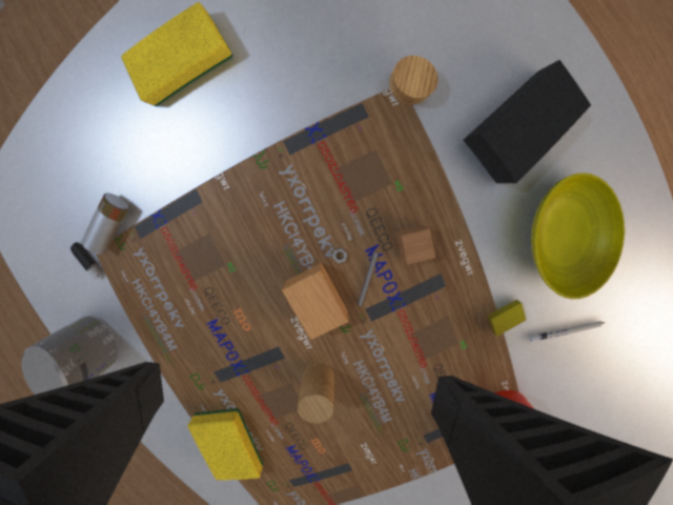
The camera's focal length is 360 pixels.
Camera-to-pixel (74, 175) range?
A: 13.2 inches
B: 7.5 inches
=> A
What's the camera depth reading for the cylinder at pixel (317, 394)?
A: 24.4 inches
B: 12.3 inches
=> B
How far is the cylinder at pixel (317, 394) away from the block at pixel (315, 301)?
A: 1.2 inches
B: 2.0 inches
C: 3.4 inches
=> C
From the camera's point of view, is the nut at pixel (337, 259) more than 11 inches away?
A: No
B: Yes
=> B
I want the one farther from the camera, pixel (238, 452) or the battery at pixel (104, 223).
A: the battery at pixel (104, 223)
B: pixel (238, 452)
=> B
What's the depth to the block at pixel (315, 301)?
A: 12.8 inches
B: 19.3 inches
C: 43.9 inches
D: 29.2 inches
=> A
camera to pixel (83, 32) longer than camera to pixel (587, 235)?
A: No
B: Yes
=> B
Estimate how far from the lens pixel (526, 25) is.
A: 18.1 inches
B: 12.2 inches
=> B
